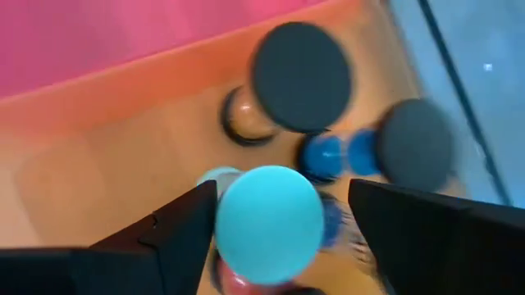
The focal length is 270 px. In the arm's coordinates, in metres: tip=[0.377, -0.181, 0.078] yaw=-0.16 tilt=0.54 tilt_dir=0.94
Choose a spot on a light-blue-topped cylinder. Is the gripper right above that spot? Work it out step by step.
Light-blue-topped cylinder: at (271, 215)
Where the gripper would land: (287, 192)
Error right in the picture ≈ -0.010 m
Error up in the picture ≈ -0.008 m
Picture right, in the arm's axes = (cos(yaw), sin(yaw)) = (cos(-0.16), sin(-0.16)) = (0.987, -0.159)
Picture up, in the arm's axes = (-sin(yaw), cos(yaw)) = (0.159, 0.987)
Move = error right · picture right + error up · picture up = -0.010 · (0.987, -0.159) + (-0.008) · (0.159, 0.987) = (-0.011, -0.006) m
Target = tip + move = (0.377, -0.181) + (-0.011, -0.006) = (0.366, -0.187) m
Distance to move = √((-0.011)² + (-0.006)²) = 0.013 m
Lined up (within 0.02 m)? 0.013 < 0.02, so yes
